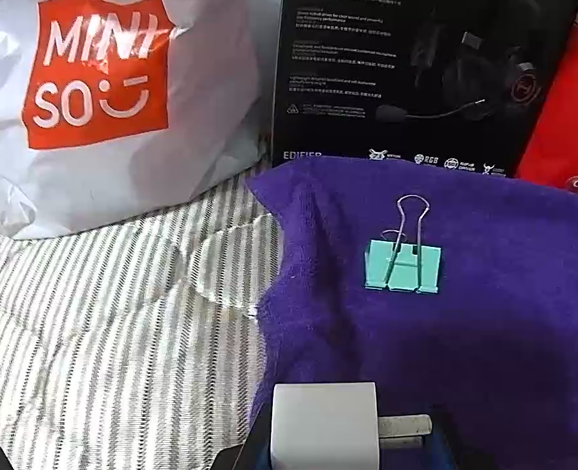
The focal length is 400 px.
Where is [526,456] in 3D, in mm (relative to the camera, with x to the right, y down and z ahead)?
(111, 102, 140)

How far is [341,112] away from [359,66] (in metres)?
0.038

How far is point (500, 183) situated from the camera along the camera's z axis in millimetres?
258

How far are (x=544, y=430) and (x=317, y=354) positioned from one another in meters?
0.125

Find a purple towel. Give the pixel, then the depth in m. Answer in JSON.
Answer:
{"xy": [520, 356], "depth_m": 0.183}

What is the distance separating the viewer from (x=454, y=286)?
0.221 m

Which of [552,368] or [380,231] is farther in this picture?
[380,231]

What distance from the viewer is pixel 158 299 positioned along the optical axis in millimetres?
218

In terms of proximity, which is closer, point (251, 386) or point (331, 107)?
point (251, 386)

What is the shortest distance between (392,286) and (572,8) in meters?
0.251

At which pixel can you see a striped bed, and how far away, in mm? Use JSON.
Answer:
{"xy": [100, 356], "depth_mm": 188}

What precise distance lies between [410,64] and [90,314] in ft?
0.849

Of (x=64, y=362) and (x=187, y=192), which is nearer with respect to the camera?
(x=64, y=362)

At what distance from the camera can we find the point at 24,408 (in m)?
0.163

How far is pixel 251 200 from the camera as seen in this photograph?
0.937ft

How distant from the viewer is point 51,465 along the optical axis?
0.142 meters

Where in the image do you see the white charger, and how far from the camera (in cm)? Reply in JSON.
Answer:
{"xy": [323, 434], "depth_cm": 9.0}

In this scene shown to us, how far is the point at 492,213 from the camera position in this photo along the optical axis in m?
0.261

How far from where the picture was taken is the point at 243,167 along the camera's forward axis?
0.997 feet

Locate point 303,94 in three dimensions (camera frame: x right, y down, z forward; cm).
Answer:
(0.7, -10.0, 26.8)
